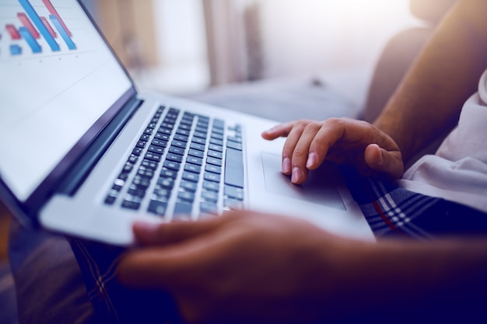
* **camera-to-keyboard key located at (234, 168) distance:** 0.528 m
